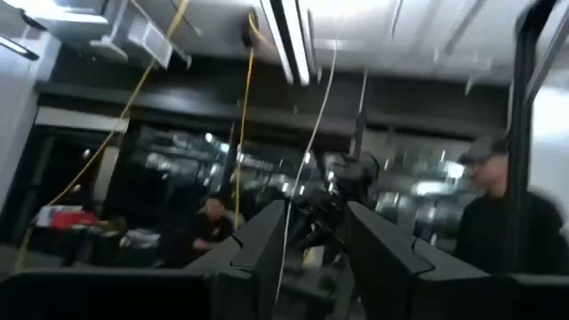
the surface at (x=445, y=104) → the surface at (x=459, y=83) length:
0.3 m.
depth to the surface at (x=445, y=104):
3.3 m.
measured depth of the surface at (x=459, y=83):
3.3 m.
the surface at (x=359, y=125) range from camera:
3.4 m.
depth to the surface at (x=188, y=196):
3.8 m.
